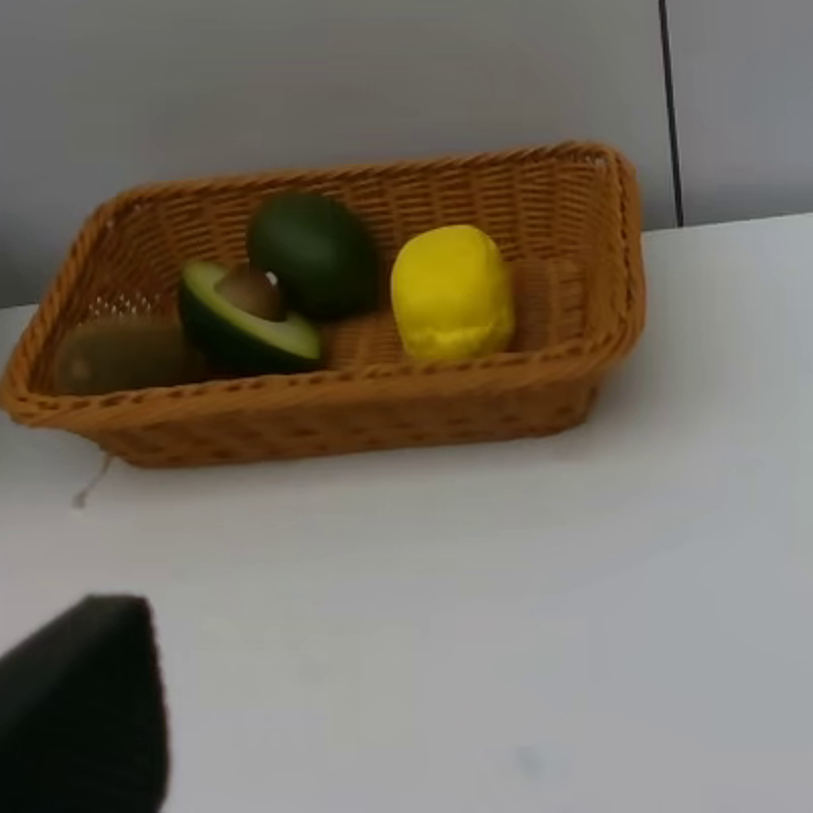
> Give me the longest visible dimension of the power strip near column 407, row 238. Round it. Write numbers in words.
no power strip visible
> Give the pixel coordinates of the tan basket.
column 347, row 410
